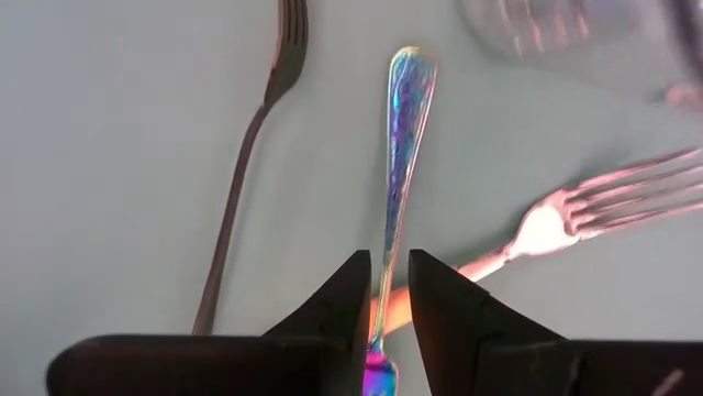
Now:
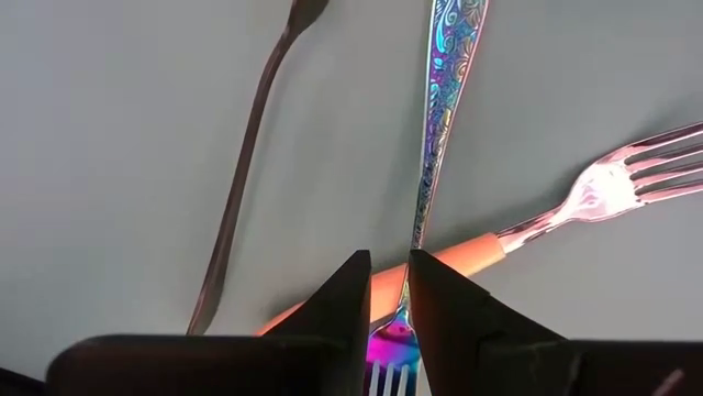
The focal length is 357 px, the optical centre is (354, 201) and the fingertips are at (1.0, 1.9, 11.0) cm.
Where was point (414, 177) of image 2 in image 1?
[381, 221]
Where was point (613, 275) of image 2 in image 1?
[562, 302]
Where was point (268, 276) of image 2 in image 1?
[255, 308]
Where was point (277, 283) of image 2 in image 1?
[264, 313]
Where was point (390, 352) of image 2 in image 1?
[368, 379]
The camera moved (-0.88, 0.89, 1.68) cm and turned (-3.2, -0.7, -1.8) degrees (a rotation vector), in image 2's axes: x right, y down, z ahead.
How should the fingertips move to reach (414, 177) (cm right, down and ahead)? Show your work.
Same point in image 1: (381, 221)
Lens distortion: small
Without the rotation = (381, 221) rotated by (3.2, 0.7, 1.8) degrees = (385, 202)
Shift in x = 385 − 414 = -29 px
Pixels from centre = 385 − 354 = 31 px
Depth = (focal length × move right − pixels from centre × move ahead) / shift = (357 × (-0.88) − 31 × 1.68) / (-29) = (-314.16 − 52.08) / (-29) = -366.24 / (-29) = 12.6 cm
Right of the camera = (x − centre x) × depth / focal length = (414 − 354) × 12.6 / 357 = 2.1 cm
Down from the camera = (y − centre y) × depth / focal length = (177 − 201) × 12.6 / 357 = -0.8 cm
Offset = (right, down, depth) − fingertips = (2.1, -0.8, 12.6) − (1.0, 1.9, 11.0) = (1.1, -2.7, 1.6) cm
Between the fingers? no
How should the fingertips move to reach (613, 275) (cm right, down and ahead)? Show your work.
Same point in image 1: (562, 302)
Lens distortion: small
Without the rotation = (562, 302) rotated by (3.2, 0.7, 1.8) degrees = (562, 288)
Shift in x = 562 − 613 = -51 px
Pixels from centre = 562 − 354 = 208 px
Depth = (focal length × move right − pixels from centre × move ahead) / shift = (357 × (-0.88) − 208 × 1.68) / (-51) = (-314.16 − 349.44) / (-51) = -663.6 / (-51) = 13.0 cm
Right of the camera ≈ 9.6 cm
Down from the camera ≈ 2.7 cm
Offset = (right, down, depth) − fingertips = (9.6, 2.7, 13.0) − (1.0, 1.9, 11.0) = (8.6, 0.8, 2.0) cm
Between the fingers? no
